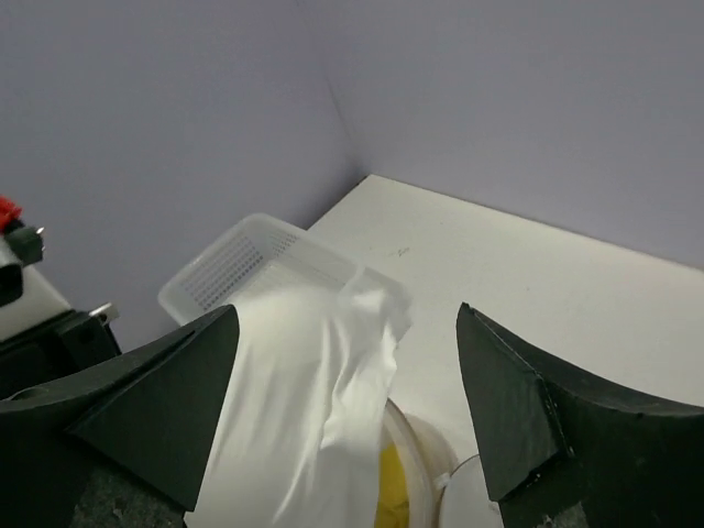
[request] I need the actual distance from pixel x=69, y=255 to pixel x=108, y=118, not the on-screen one. Report lengths in inches. Just the number.
[reply] 9.1
[request] Tell me if pixel x=69, y=255 is nearer to the camera than 20 inches. Yes or no?
[reply] No.
[request] Looking at this photo, what's the depth of pixel x=454, y=439 in inches? Just the number.
[reply] 22.1
[request] dist pixel x=450, y=362 to pixel x=290, y=211 in inches? Just the number.
[reply] 20.8
[request] Checking: how far is pixel x=102, y=391 from my camera right now in inches? Just the number.
[reply] 2.9
[request] Pixel x=450, y=362 vs pixel x=290, y=211: is the first one nearer the camera? Yes or no?
[reply] Yes.
[request] Depth estimate for pixel x=403, y=359, please. Report lengths in inches. Just the number.
[reply] 26.5
[request] What's the range from the camera to pixel x=108, y=118 in inches? Just the number.
[reply] 26.7
